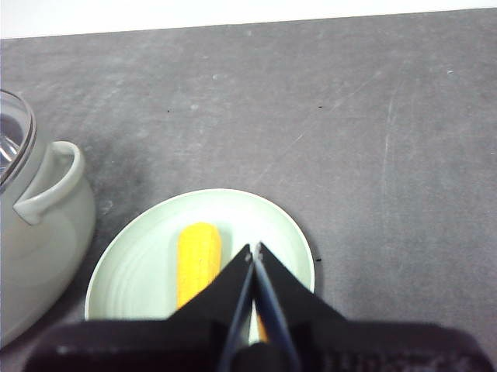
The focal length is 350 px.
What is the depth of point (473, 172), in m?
0.384
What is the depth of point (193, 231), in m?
0.326
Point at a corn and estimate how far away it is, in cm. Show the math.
Position in the image: (198, 260)
Opposite edges: (176, 265), (220, 265)
Size in pixels = 220 - 176 = 44 px
Physical size ≈ 3.8 cm
Depth = focal length × physical size / size in pixels = 350 × 3.8 / 44 = 30.2 cm
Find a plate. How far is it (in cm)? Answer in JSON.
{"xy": [139, 270], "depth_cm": 34.3}
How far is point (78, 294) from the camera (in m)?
0.342
